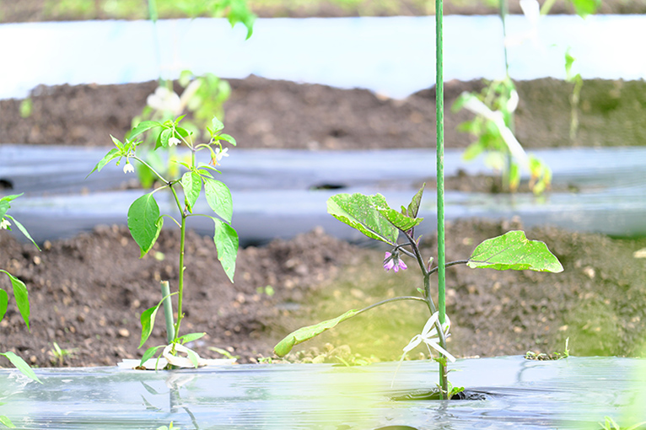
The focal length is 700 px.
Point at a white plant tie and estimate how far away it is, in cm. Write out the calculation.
Position in the image: (427, 340)
Edges: (390, 383), (449, 319)
Apparent size = √((449 - 390)² + (383 - 319)²) = 87 px
Real size ≈ 9.8 cm
Distance = focal length × real size / apparent size = 700 × 9.8 / 87 = 78.9 cm
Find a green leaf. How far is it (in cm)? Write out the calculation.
Position in the image: (514, 254)
Edges: (473, 251), (557, 259)
Apparent size = √((557 - 473)² + (259 - 251)²) = 84 px
Real size ≈ 9.6 cm
Distance = focal length × real size / apparent size = 700 × 9.6 / 84 = 80.0 cm
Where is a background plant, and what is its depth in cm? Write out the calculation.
Position in the image: (191, 193)
Edges: (171, 363), (178, 119)
Apparent size = √((178 - 171)² + (363 - 119)²) = 244 px
Real size ≈ 29.5 cm
Distance = focal length × real size / apparent size = 700 × 29.5 / 244 = 84.6 cm
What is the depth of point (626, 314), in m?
1.133
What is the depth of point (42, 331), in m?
1.188
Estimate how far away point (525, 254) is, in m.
0.791
